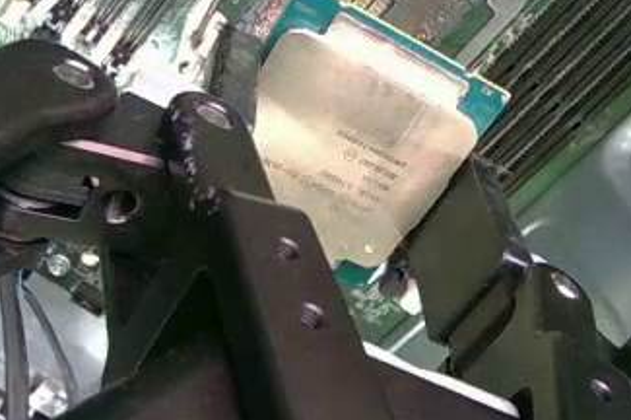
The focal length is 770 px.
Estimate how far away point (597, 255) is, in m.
0.23
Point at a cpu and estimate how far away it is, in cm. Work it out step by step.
Position in the image: (362, 140)
Opposite edges: (258, 77), (437, 193)
Apparent size = √((437 - 258)² + (193 - 77)²) = 213 px
Physical size ≈ 4.0 cm
Depth = focal length × physical size / apparent size = 770 × 4.0 / 213 = 14.5 cm
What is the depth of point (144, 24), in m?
0.23
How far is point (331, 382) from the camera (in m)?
0.07
